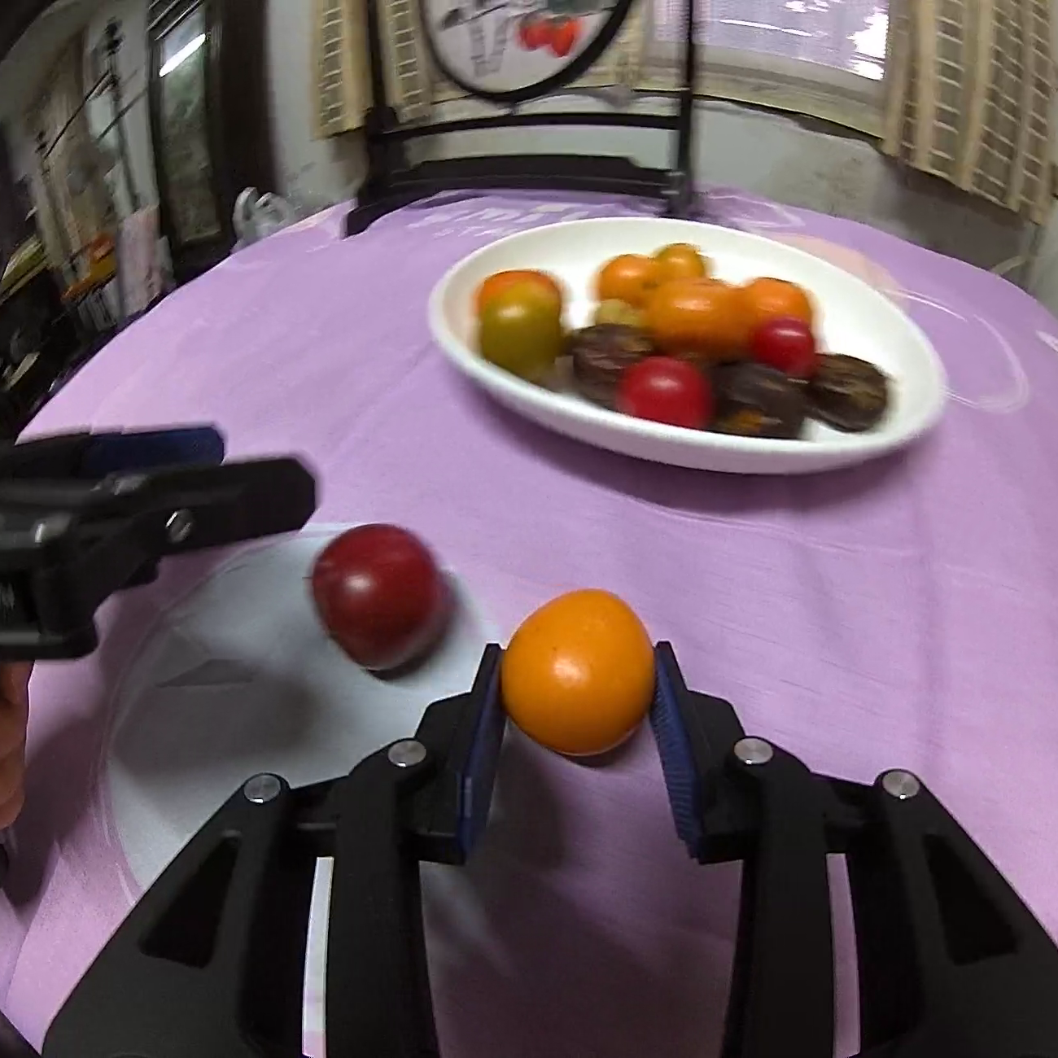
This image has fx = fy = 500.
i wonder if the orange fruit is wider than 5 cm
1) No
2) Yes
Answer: 1
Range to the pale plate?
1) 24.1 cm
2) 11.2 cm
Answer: 2
